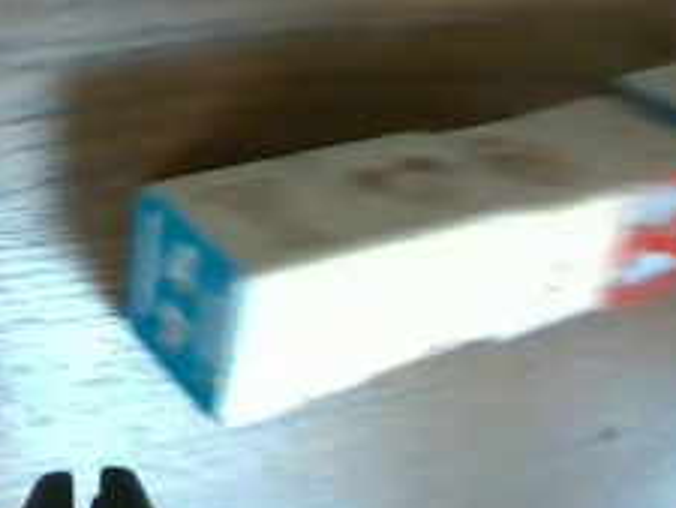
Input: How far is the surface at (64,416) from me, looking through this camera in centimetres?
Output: 17.4 cm
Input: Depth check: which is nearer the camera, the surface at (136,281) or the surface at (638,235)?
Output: The surface at (136,281)
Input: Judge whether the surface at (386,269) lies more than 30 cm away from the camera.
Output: Nope
